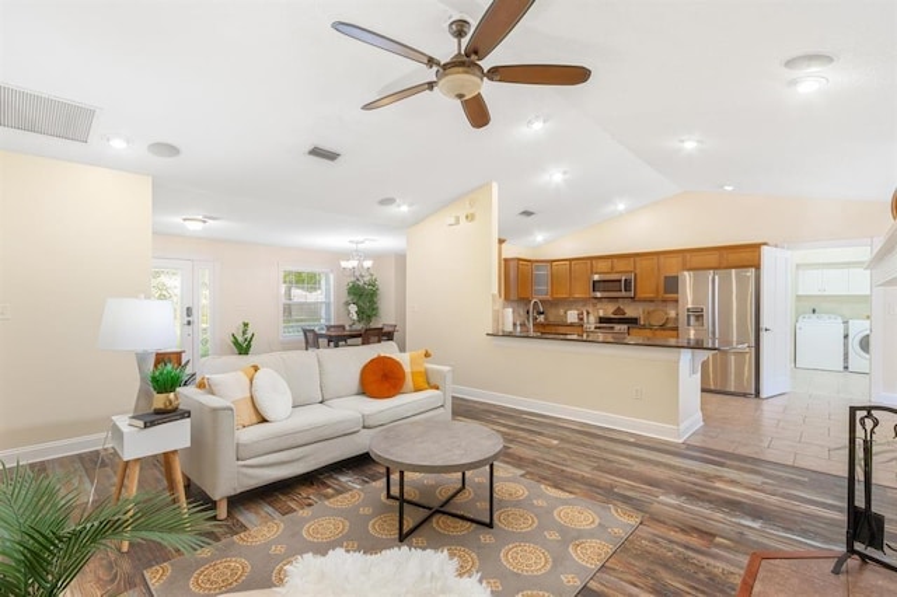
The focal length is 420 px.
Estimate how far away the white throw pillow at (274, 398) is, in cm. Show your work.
Edges: (271, 368), (271, 422)
Real size ≈ 39.2 cm
Size in the image = 422 − 368 = 54 px
Distance = focal length × real size / size in the image = 420 × 39.2 / 54 = 304.9 cm
